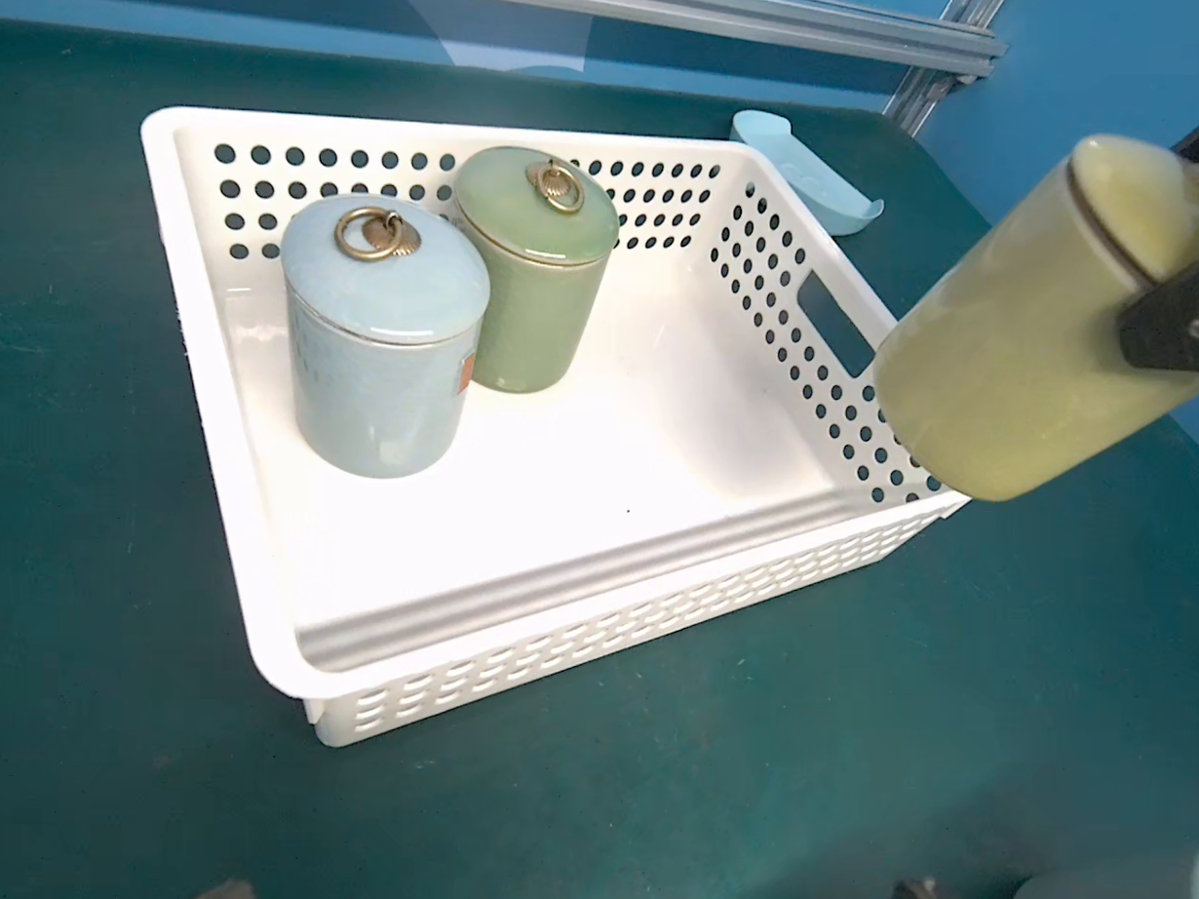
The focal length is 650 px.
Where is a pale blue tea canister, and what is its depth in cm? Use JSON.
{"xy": [384, 275], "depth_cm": 23.9}
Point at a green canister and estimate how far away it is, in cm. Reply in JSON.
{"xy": [540, 226], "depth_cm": 28.6}
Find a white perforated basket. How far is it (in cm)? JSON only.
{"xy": [637, 499], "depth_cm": 33.7}
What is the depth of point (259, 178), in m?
0.30
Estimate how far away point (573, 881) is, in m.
0.24
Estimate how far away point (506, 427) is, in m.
0.34
